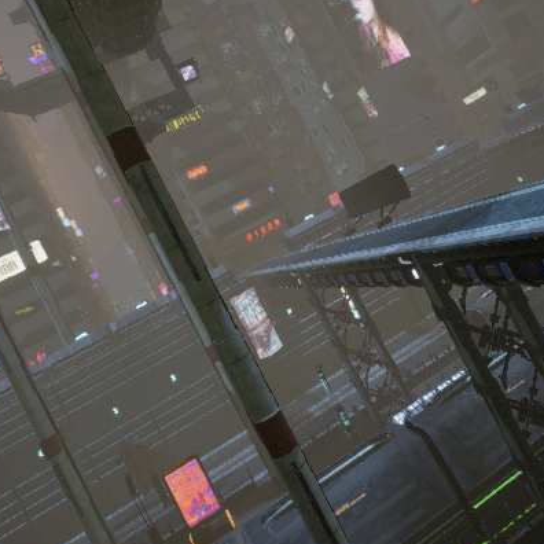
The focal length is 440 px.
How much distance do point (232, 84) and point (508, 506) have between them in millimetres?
51074

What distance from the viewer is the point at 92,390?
37610 millimetres

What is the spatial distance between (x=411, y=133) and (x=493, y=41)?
30.6 m

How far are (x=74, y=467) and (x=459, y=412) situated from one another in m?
21.4

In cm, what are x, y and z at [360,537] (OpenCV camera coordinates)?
(361, 1097, 1962)

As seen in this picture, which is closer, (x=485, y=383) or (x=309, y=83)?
(x=485, y=383)

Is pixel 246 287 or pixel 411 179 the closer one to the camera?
pixel 246 287

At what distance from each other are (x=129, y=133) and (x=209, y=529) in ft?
80.3

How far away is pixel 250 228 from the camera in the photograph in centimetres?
5139

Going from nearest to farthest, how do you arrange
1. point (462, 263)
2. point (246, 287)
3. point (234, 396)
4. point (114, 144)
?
point (114, 144)
point (462, 263)
point (234, 396)
point (246, 287)

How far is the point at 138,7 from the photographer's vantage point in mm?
20808

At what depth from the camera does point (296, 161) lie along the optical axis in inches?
2277

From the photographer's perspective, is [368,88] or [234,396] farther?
[368,88]

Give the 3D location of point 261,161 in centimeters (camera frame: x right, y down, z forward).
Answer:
(-143, -1430, 5526)

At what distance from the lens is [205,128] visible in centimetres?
5079

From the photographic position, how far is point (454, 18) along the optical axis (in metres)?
73.7

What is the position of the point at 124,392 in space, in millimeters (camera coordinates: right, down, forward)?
(-12861, 10242, 38291)

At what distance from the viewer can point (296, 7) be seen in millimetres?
59217

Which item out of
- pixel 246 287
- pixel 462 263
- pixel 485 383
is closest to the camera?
pixel 462 263

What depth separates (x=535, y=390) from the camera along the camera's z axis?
56.3 feet

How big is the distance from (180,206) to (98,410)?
24.5 metres

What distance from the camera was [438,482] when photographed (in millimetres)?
19138

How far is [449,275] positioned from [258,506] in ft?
69.4
